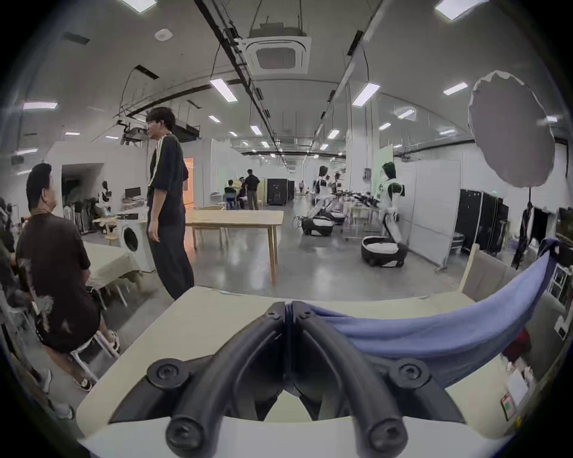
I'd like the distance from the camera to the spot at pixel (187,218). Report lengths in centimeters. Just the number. 178.1
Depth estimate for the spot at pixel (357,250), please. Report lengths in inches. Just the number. 113.8
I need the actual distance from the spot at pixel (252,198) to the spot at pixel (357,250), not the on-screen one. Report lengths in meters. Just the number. 4.081
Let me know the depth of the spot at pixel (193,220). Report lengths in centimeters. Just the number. 165.1
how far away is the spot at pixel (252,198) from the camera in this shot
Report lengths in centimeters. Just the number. 578.2
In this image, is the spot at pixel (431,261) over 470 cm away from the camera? No
